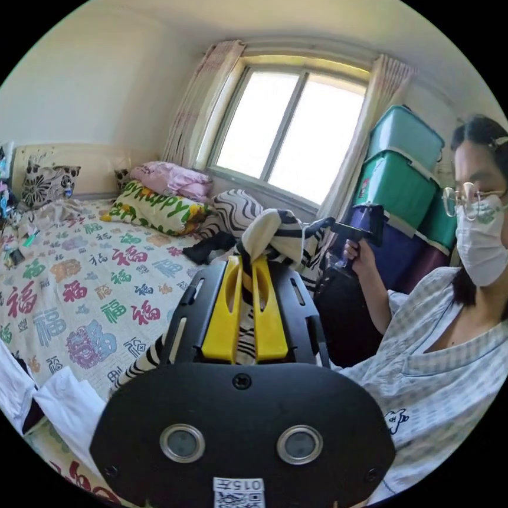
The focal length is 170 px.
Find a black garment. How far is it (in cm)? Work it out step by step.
Pixel: (200, 252)
Edge pixels: (189, 259), (234, 238)
Size in pixels = √((234 - 189)² + (259 - 238)²) = 50 px
Actual size ≈ 32.2 cm
Distance from the camera = focal length · actual size / size in pixels = 170 · 32.2 / 50 = 109.5 cm
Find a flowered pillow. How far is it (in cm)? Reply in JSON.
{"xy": [174, 215], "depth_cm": 117.9}
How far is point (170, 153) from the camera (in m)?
1.673
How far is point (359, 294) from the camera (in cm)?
67.0
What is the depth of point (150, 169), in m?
1.311
